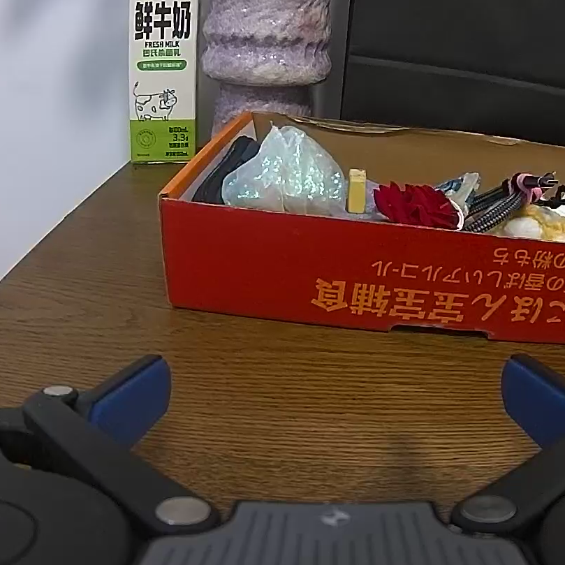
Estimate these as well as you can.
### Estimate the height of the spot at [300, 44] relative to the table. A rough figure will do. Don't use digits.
fourteen centimetres

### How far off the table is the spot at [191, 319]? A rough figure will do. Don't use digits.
zero centimetres

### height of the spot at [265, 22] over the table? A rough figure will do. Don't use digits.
sixteen centimetres

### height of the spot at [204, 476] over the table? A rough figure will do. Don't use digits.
zero centimetres

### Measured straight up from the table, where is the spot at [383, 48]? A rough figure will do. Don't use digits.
fourteen centimetres

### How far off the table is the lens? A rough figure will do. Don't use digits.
eighteen centimetres

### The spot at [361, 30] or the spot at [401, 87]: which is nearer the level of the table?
the spot at [401, 87]

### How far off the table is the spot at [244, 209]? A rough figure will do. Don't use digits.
seven centimetres

